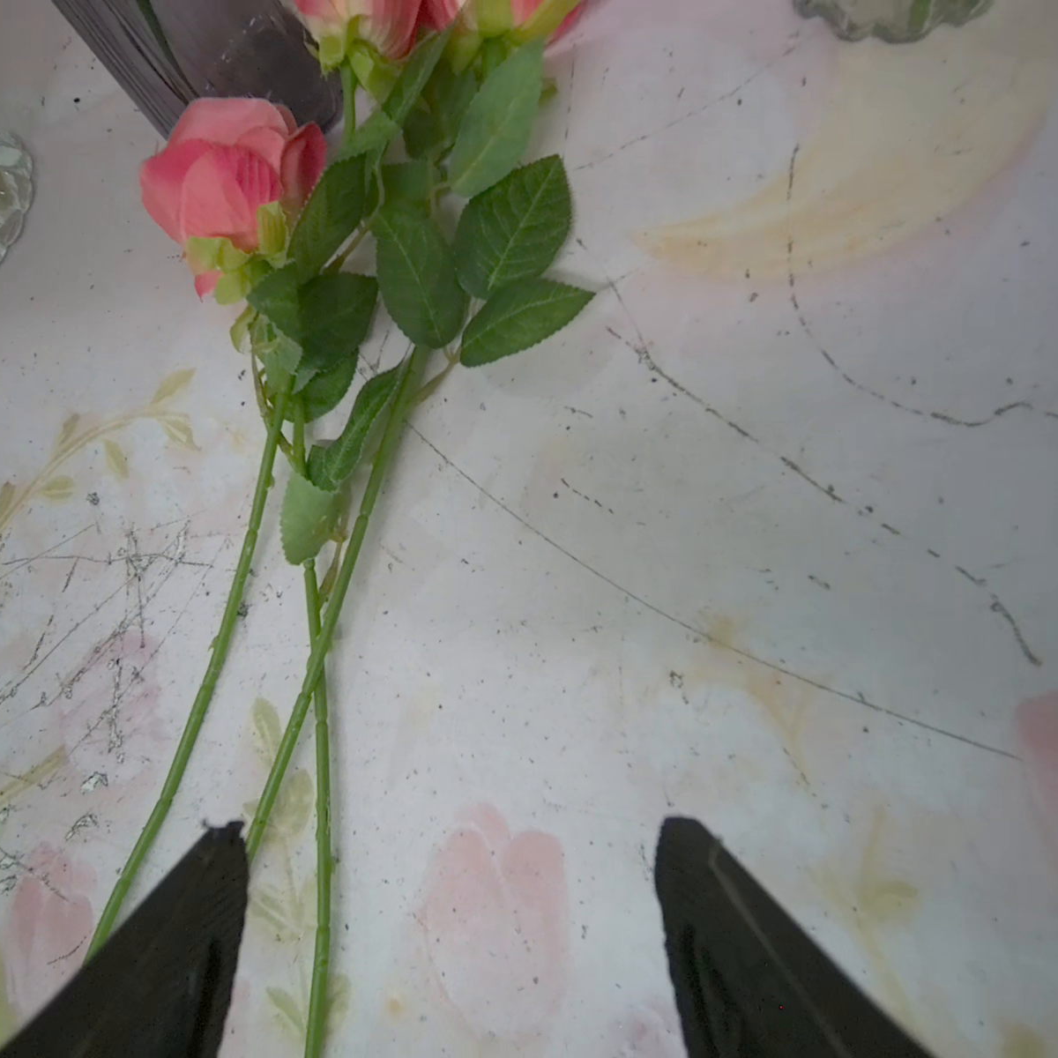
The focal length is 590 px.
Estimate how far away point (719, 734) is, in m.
0.18
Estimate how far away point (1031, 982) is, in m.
0.15
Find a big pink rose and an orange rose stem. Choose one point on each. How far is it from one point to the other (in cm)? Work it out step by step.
Big pink rose: at (239, 160), depth ≈ 23.1 cm
Orange rose stem: at (274, 428), depth ≈ 24.3 cm
Gap across the image ≈ 9.6 cm
Depth gap = 24.3 - 23.1 = 1.2 cm
Straight-line distance = √(gap across the image² + depth gap²) = √(9.6² + 1.2²) = 9.7 cm
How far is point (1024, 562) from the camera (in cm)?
16.3
